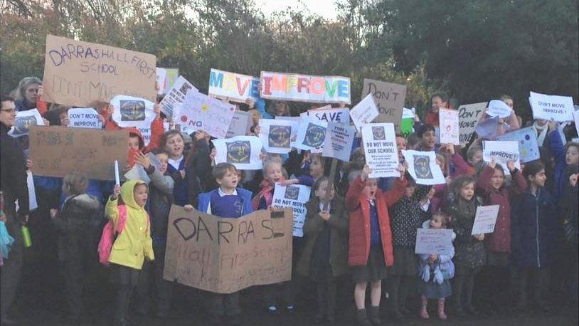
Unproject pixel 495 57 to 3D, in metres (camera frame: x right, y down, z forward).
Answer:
(4.52, -2.32, 19.73)

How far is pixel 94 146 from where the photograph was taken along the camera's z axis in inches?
359

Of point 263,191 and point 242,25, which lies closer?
point 263,191

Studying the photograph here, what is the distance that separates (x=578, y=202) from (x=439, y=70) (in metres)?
12.6

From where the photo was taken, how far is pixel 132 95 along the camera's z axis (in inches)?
398

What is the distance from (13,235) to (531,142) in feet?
19.8

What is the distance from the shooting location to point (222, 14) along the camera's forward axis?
22.3m

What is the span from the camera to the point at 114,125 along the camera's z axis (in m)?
10.0

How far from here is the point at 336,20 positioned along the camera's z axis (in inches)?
897

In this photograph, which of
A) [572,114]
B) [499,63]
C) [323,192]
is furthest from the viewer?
[499,63]

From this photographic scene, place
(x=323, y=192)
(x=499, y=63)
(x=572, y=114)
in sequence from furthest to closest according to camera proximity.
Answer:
(x=499, y=63) > (x=572, y=114) > (x=323, y=192)

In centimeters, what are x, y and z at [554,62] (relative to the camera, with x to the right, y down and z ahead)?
(562, -213, 1905)

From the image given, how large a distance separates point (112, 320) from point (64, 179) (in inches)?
58.3

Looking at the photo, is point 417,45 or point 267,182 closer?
point 267,182

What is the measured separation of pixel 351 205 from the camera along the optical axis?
29.6 feet

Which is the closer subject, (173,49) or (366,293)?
(366,293)

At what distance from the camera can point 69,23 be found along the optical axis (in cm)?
2170

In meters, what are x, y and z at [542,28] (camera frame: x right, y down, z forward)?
(5.46, -2.91, 19.39)

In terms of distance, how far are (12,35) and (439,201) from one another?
14305mm

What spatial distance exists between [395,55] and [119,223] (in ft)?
49.7

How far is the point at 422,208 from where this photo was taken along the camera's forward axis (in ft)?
31.7

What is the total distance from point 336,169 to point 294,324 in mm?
2055

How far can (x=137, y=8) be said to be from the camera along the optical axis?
2216 centimetres
